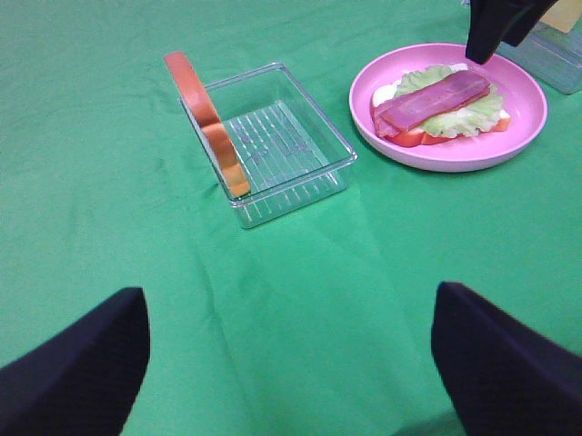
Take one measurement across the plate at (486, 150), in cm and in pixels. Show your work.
Actual size ≈ 20.7 cm
Edge pixels: (350, 100), (546, 114)
Apparent size = √((546 − 350)² + (114 − 100)²) = 196 px
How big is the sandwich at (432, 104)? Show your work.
Actual size ≈ 13.9 cm
Edge pixels: (372, 116), (497, 92)
Apparent size = √((497 − 372)² + (116 − 92)²) = 127 px
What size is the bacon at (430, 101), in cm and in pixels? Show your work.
Actual size ≈ 13.2 cm
Edge pixels: (375, 125), (485, 78)
Apparent size = √((485 − 375)² + (125 − 78)²) = 120 px
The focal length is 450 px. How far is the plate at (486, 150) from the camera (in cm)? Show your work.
Depth = focal length × actual size / apparent size = 450 × 20.7 / 196 = 47.5 cm
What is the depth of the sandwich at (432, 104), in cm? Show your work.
Depth = focal length × actual size / apparent size = 450 × 13.9 / 127 = 49.3 cm
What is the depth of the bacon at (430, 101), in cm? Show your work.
Depth = focal length × actual size / apparent size = 450 × 13.2 / 120 = 49.5 cm
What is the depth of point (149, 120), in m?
0.57
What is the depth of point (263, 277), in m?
0.41
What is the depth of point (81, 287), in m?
0.42
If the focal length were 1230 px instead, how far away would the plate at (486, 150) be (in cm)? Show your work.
Depth = focal length × actual size / apparent size = 1230 × 20.7 / 196 = 129.9 cm
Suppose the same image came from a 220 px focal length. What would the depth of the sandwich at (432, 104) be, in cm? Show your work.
Depth = focal length × actual size / apparent size = 220 × 13.9 / 127 = 24.1 cm
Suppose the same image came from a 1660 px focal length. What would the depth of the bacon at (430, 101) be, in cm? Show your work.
Depth = focal length × actual size / apparent size = 1660 × 13.2 / 120 = 182.6 cm
